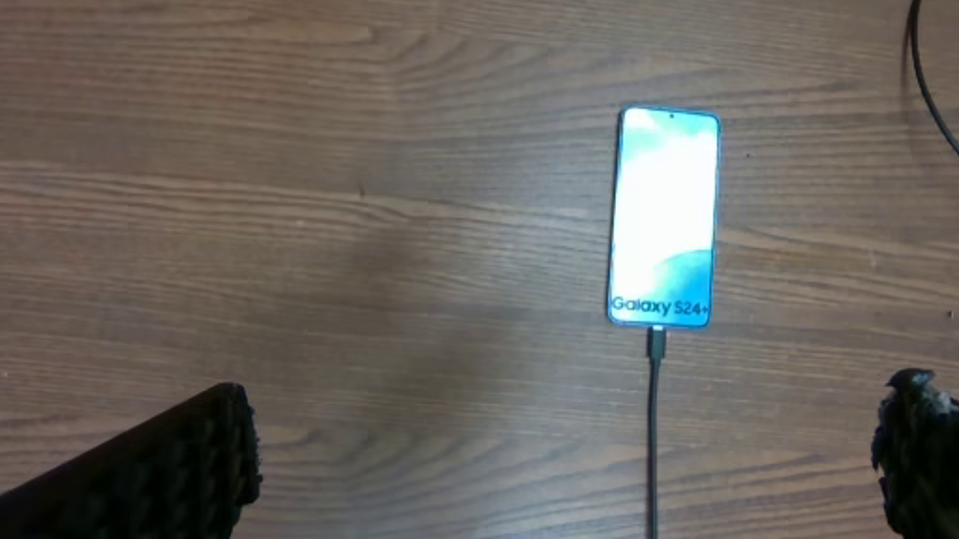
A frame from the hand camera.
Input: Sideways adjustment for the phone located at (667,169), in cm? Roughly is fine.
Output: right by 9 centimeters
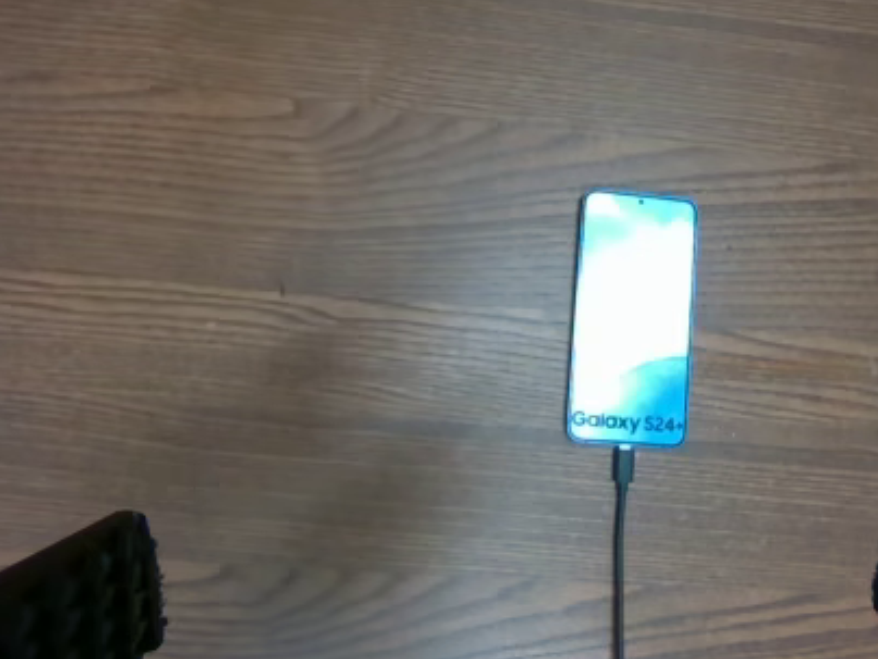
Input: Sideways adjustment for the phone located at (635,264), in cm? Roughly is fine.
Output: right by 9 centimeters
